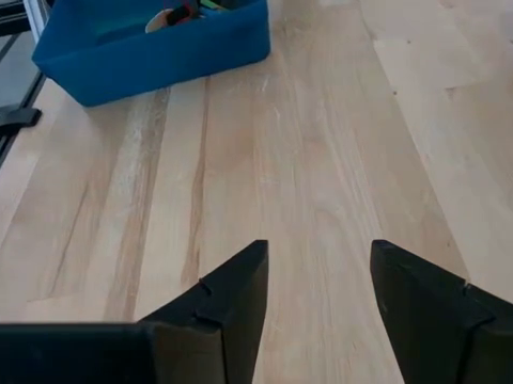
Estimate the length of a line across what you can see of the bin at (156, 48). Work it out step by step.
True size ≈ 24.2 cm
Edge pixels: (33, 53), (268, 53)
Size in pixels = 268 - 33 = 235 px
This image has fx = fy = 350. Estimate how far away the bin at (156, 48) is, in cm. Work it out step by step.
Distance = focal length × true size / size in pixels = 350 × 24.2 / 235 = 36.0 cm
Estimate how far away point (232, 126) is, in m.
0.34
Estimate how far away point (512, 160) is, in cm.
26.6
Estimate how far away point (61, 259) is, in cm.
28.3
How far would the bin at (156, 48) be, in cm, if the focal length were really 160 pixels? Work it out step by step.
Distance = focal length × true size / size in pixels = 160 × 24.2 / 235 = 16.5 cm
